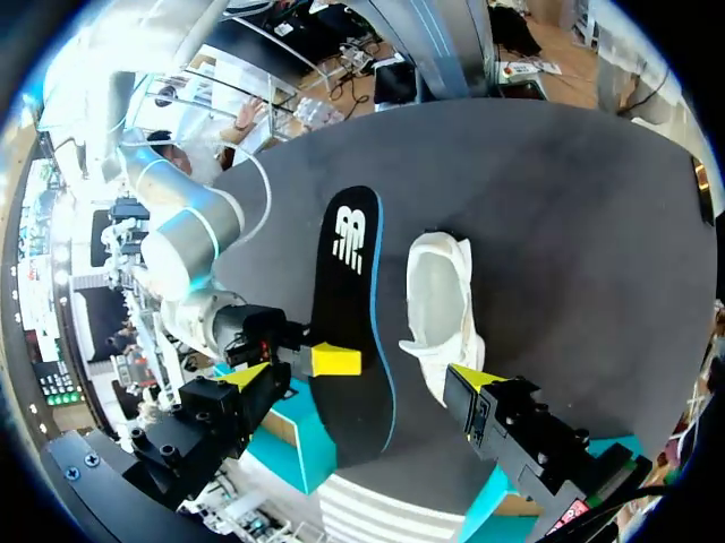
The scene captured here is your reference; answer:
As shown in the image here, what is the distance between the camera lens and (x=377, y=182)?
0.440m

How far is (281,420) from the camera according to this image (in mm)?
640

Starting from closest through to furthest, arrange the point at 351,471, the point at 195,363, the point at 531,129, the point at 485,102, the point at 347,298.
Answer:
1. the point at 347,298
2. the point at 531,129
3. the point at 485,102
4. the point at 351,471
5. the point at 195,363

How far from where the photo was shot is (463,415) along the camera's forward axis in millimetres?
72

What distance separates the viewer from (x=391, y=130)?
415mm

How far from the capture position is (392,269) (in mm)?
437

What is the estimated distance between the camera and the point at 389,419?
17.8 centimetres

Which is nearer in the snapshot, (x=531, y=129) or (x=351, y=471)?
(x=531, y=129)

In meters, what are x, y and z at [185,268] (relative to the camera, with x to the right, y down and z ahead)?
(-0.249, -0.012, 0.275)

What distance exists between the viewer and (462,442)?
1.218ft

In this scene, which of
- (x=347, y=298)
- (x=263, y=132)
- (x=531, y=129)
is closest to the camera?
(x=347, y=298)

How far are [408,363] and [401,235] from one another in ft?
0.788

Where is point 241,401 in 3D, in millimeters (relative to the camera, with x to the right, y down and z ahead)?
(-44, 46, 73)

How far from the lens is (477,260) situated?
1.176 feet

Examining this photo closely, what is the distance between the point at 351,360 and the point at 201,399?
0.142 meters

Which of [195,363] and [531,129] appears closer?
[531,129]

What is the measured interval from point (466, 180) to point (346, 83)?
1598 millimetres

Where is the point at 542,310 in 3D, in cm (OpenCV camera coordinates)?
(29.4, 5.4, 30.5)

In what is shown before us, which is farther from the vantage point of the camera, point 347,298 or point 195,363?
point 195,363

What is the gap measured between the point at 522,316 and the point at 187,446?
42.0 cm

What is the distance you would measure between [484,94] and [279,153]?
0.731 meters

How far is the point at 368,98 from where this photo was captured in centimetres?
124.5

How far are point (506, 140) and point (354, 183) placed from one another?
12.33 inches
